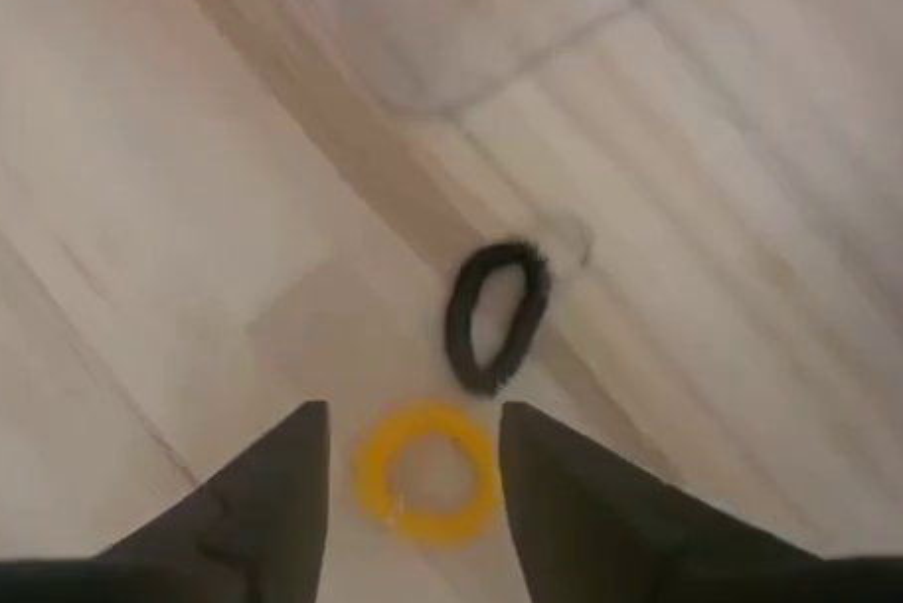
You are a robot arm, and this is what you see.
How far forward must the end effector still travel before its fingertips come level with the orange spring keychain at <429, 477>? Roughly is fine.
10 cm

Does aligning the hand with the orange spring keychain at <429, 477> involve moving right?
Yes

